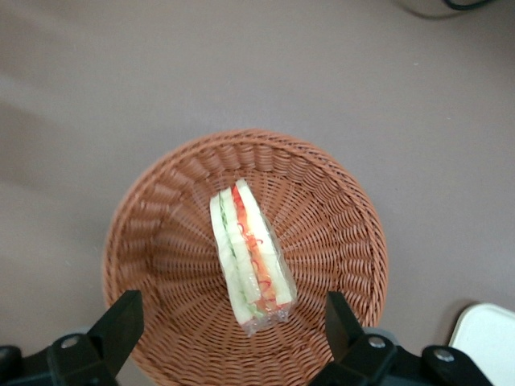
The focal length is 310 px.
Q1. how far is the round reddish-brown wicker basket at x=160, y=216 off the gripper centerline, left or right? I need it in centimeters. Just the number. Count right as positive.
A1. -9.9

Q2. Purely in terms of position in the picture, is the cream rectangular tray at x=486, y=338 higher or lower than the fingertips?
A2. lower

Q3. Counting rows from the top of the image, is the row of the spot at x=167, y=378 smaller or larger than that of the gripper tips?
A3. larger

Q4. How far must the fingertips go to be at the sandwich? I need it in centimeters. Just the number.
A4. 10.6

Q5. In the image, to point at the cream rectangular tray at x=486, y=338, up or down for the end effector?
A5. down

